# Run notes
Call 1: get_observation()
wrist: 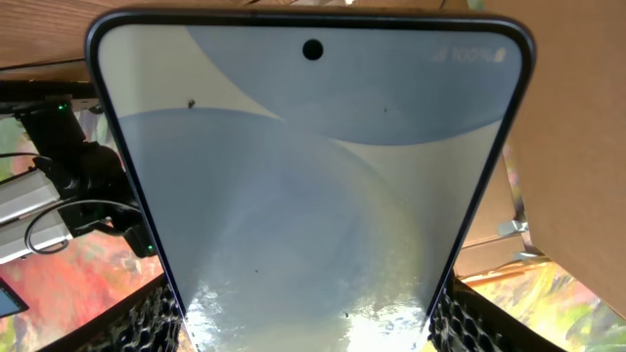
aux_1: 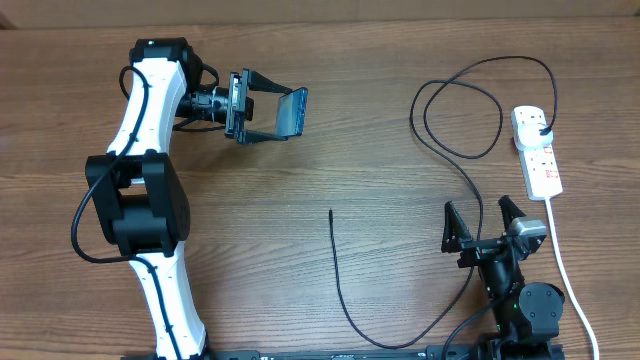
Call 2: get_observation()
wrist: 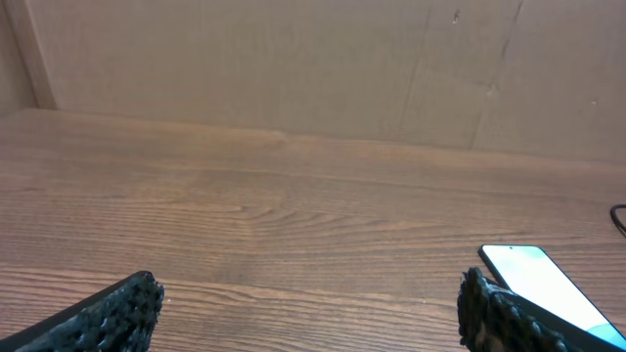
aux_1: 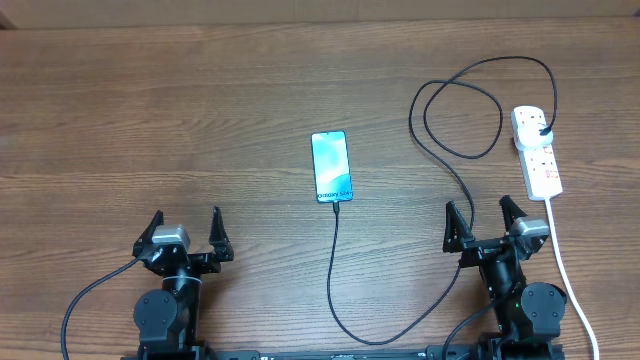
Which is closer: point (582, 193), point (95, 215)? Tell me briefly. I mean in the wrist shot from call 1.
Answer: Closer: point (95, 215)
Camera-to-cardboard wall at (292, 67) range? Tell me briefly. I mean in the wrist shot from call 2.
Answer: 0.569 meters from the camera.
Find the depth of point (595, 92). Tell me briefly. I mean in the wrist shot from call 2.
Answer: Looks like 0.576 meters.
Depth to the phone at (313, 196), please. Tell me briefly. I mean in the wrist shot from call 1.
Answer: About 0.071 meters.
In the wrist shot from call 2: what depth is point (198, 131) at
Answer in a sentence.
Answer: It's roughly 0.590 meters from the lens.
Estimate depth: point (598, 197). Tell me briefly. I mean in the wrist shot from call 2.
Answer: Depth: 0.505 meters.
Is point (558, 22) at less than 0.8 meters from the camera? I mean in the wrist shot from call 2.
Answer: yes
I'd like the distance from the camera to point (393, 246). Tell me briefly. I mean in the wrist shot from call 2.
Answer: Somewhere near 0.363 meters.
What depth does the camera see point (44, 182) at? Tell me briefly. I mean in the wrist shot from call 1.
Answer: 0.433 meters, roughly.
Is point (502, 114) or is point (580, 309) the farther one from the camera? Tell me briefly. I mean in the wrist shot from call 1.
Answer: Point (580, 309), I'd say.
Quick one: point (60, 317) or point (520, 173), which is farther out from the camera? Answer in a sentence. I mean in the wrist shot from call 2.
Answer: Point (520, 173) is more distant.
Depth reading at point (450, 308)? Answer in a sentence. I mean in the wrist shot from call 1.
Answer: The camera is 0.084 meters from point (450, 308).
